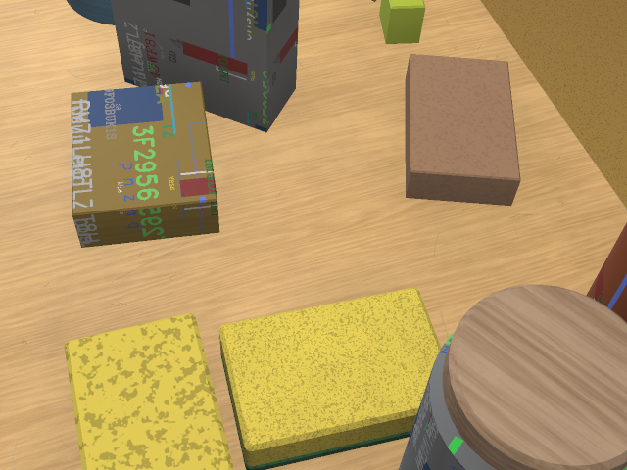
Which one is more distant from the lens: the sponge seen at x=328, y=376 or the point at x=513, y=240? Reply in plain English.

It's the point at x=513, y=240.

How far is the sponge seen at x=328, y=376 away from the point at x=22, y=265? (Unit: centimetres) Reply in plain English.

Roughly 16.9cm.

Depth of the point at x=488, y=188 from the viewer? (Unit: centimetres) Reply in plain English.

45.8cm or so.

How far apart are the block seen at x=402, y=21 and the box seen at x=459, y=130 in real space, point to point? (Unit: centimetres) Reply in plain English.

9.7cm

Please tell me the depth of the block seen at x=402, y=21 as seen from the camera. (Unit: centimetres) Reply in plain English.

Maybe 52.8cm.

For this image, determine the depth of the box seen at x=459, y=130. (Unit: centimetres) Reply in plain English.

Close to 47.0cm.

What depth does the camera see the point at x=15, y=125 at? (Unit: centimetres) Reply in plain English.

Approximately 48.8cm.

What distance is the point at x=22, y=265 from the camera at? (Unit: centimetres) Reply in plain English.

That's 43.2cm.

